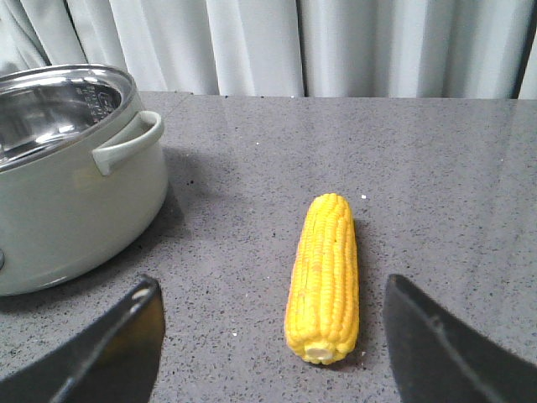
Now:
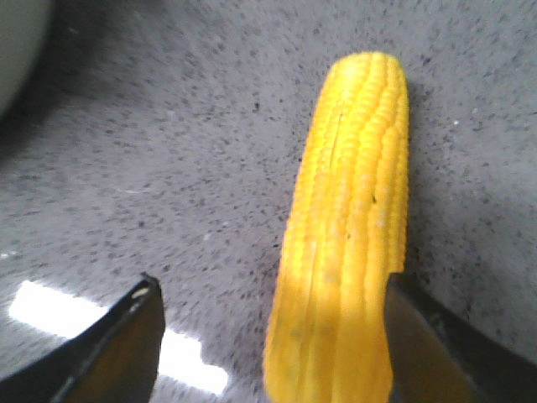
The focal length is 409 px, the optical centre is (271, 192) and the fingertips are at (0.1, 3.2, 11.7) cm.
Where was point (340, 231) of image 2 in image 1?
[320, 252]
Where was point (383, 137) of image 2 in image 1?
[338, 220]
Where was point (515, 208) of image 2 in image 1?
[425, 269]
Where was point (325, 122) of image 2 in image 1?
[309, 219]
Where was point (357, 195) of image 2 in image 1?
[327, 238]
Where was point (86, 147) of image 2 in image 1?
[176, 259]
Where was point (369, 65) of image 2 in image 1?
[328, 196]
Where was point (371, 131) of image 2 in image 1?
[331, 217]
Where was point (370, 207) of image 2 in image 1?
[334, 243]
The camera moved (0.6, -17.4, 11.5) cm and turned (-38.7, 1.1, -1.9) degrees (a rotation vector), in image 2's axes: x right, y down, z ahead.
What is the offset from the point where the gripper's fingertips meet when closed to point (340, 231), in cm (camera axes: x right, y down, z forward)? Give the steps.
In image 1: (320, 252)
Lens distortion: small
Corrected for the turn = (320, 252) rotated by (38.7, -1.1, 1.9) degrees = (321, -45)
Shift in y = -45 - 231 = -276 px
Pixels from centre = -45 - 192 = -237 px
Depth = (focal length * move down - pixels from centre * move ahead) / shift = (409 * (-17.4) - (-237) * 11.5) / (-276) = (-7116.6 - (-2725.5)) / (-276) = -4391.1 / (-276) = 15.9 cm
Right of the camera = (x - centre x) * depth / focal length = (340 - 271) * 15.9 / 409 = 2.7 cm
Down from the camera = (y - centre y) * depth / focal length = (231 - 192) * 15.9 / 409 = 1.5 cm
Offset = (right, down, depth) - fingertips = (2.7, 1.5, 15.9) - (0.1, 3.2, 11.7) = (2.6, -1.7, 4.2) cm
Between the fingers? no
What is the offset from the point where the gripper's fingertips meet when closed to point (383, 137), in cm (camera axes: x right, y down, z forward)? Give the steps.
In image 1: (338, 220)
Lens distortion: small
Corrected for the turn = (338, 220) rotated by (38.7, -1.1, 1.9) degrees = (347, -89)
Shift in y = -89 - 137 = -226 px
Pixels from centre = -89 - 192 = -281 px
Depth = (focal length * move down - pixels from centre * move ahead) / shift = (409 * (-17.4) - (-281) * 11.5) / (-226) = (-7116.6 - (-3231.5)) / (-226) = -3885.1 / (-226) = 17.2 cm
Right of the camera = (x - centre x) * depth / focal length = (383 - 271) * 17.2 / 409 = 4.7 cm
Down from the camera = (y - centre y) * depth / focal length = (137 - 192) * 17.2 / 409 = -2.3 cm
Offset = (right, down, depth) - fingertips = (4.7, -2.3, 17.2) - (0.1, 3.2, 11.7) = (4.6, -5.5, 5.5) cm
Between the fingers? no
